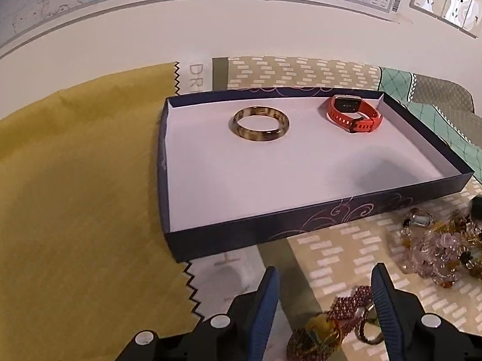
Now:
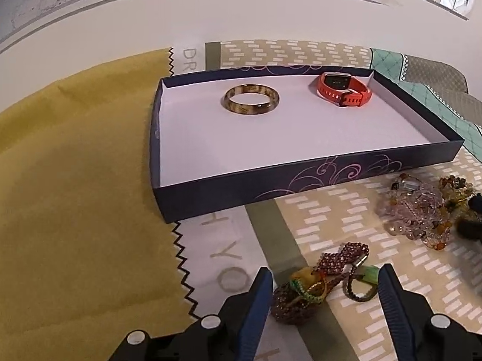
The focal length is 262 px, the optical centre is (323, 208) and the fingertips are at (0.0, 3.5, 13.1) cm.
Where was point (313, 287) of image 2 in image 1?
[329, 337]
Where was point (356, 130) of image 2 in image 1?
[368, 161]
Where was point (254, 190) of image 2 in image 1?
[267, 232]
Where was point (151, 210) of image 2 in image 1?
[160, 246]
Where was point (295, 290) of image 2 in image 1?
[311, 339]
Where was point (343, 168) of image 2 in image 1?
[357, 208]
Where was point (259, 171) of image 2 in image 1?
[273, 216]
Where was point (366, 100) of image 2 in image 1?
[376, 126]
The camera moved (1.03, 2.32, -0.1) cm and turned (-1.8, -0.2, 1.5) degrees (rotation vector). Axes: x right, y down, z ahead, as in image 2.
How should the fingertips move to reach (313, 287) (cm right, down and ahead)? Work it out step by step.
Same point in image 1: (329, 337)
Lens distortion: too large to triangulate
Depth by eye ≈ 12.9 cm
Right of the camera = (x − centre x) × depth / focal length = (313 − 323) × 12.9 / 262 = -0.5 cm
Down from the camera = (y − centre y) × depth / focal length = (287 − 208) × 12.9 / 262 = 3.9 cm
From the fingertips = (right, down, depth) − fingertips = (-0.5, 3.9, 12.9) − (0.0, 3.5, 13.1) = (-0.5, 0.4, -0.2) cm
Between the fingers? yes
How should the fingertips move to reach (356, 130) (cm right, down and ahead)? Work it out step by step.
Same point in image 1: (368, 161)
Lens distortion: too large to triangulate
Depth by eye ≈ 26.9 cm
Right of the camera ≈ 3.6 cm
Down from the camera ≈ -8.2 cm
From the fingertips = (right, down, depth) − fingertips = (3.6, -8.2, 26.9) − (0.0, 3.5, 13.1) = (3.6, -11.7, 13.8) cm
Between the fingers? no
